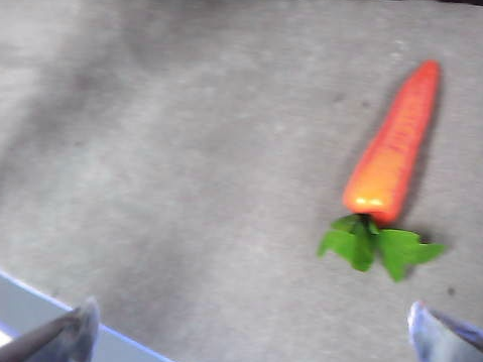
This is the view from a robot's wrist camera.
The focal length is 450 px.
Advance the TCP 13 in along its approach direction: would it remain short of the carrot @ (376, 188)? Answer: No.
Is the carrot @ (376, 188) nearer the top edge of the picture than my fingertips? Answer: Yes.
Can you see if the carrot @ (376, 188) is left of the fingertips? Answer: No.
